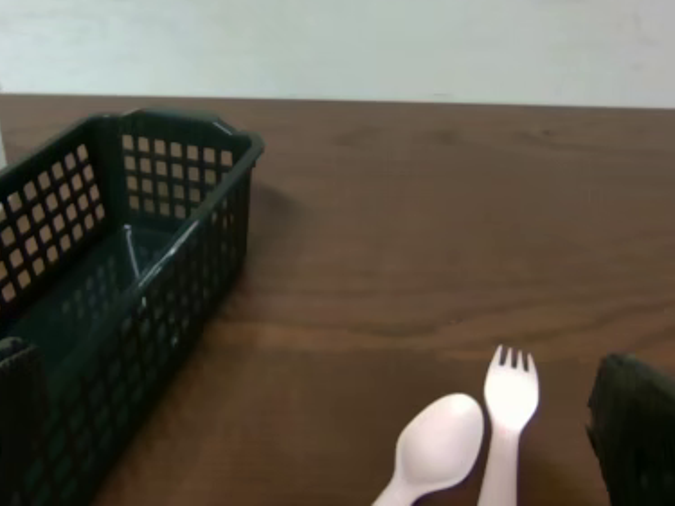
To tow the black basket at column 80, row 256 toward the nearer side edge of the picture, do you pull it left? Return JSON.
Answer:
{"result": "yes"}
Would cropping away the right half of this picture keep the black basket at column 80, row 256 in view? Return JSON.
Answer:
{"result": "yes"}
